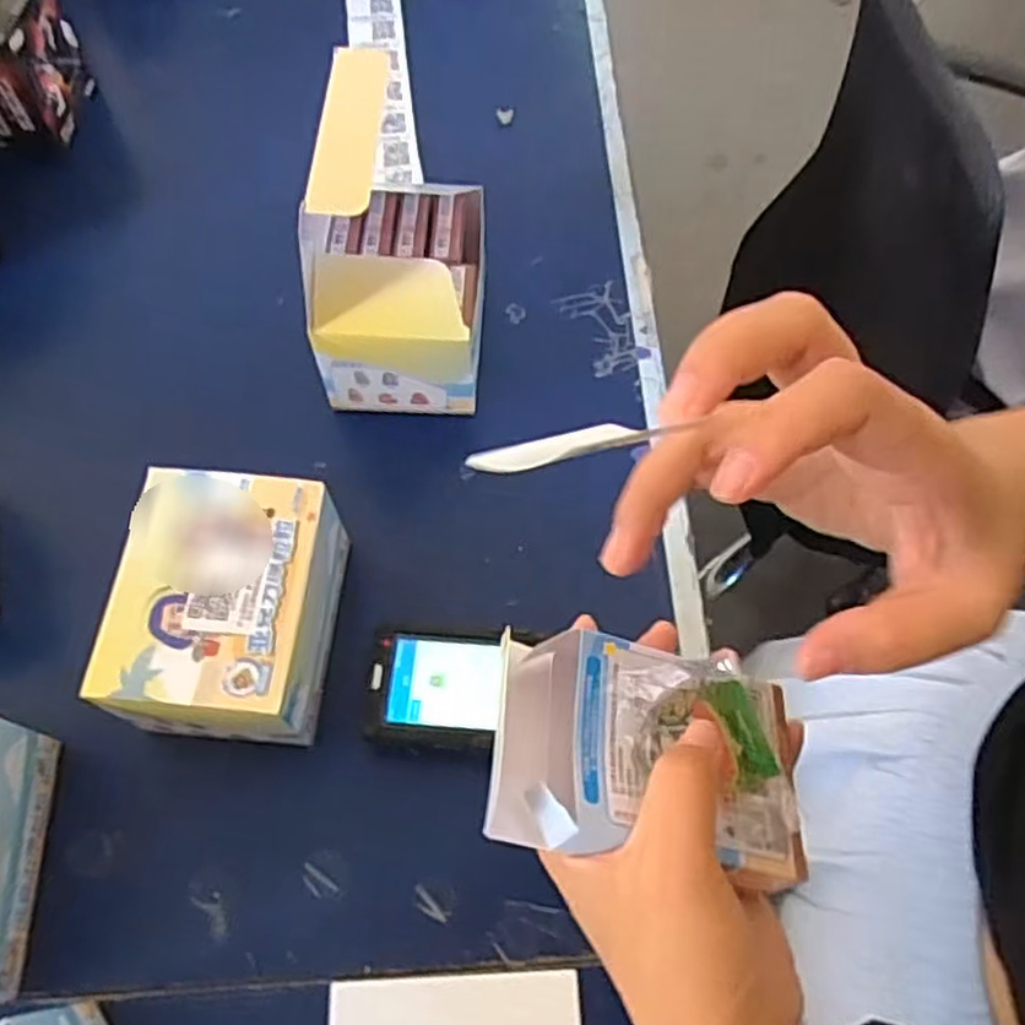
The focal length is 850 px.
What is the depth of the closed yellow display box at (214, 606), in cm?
49.6
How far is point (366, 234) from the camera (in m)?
0.500
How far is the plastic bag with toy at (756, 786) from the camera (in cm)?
26.8
